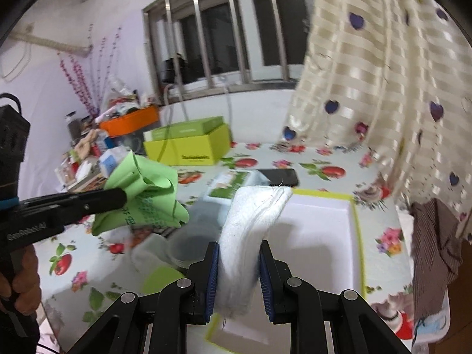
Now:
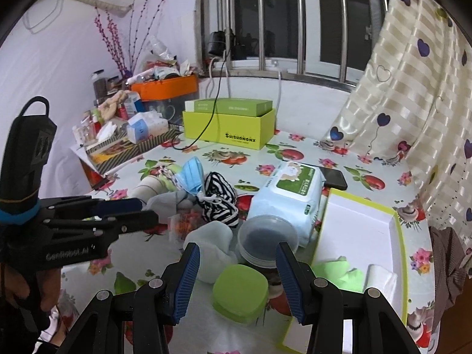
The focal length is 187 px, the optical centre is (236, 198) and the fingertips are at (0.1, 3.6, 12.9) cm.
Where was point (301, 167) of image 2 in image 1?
[236, 173]
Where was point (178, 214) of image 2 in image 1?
[132, 234]
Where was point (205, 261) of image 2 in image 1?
[147, 269]
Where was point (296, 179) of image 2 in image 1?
[228, 185]
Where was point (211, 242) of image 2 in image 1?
[152, 252]
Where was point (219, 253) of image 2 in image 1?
[157, 262]
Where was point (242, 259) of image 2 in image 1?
[175, 265]
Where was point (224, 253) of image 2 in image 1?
[163, 261]
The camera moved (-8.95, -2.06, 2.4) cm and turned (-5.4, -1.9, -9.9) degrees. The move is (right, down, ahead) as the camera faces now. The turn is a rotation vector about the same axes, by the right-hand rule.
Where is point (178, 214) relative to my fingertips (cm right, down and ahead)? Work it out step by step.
Match in image 1: (132, 234)
Lens distortion: too large to triangulate
Depth by eye ≈ 26.6 cm
Right of the camera ≈ -8.5 cm
Down from the camera ≈ 2.4 cm
Offset = (right, down, depth) - fingertips = (-8.5, 2.4, 26.6) - (0.1, 3.6, 12.9) = (-8.6, -1.2, 13.7) cm
Would the fingertips close on that exact spot? no
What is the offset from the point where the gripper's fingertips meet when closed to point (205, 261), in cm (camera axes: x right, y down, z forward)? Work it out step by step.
Match in image 1: (147, 269)
Lens distortion: too large to triangulate
Depth by eye ≈ 20.7 cm
Right of the camera ≈ -3.5 cm
Down from the camera ≈ 7.3 cm
Offset = (right, down, depth) - fingertips = (-3.5, 7.3, 20.7) - (0.1, 3.6, 12.9) = (-3.6, 3.7, 7.8) cm
Would the fingertips close on that exact spot? no
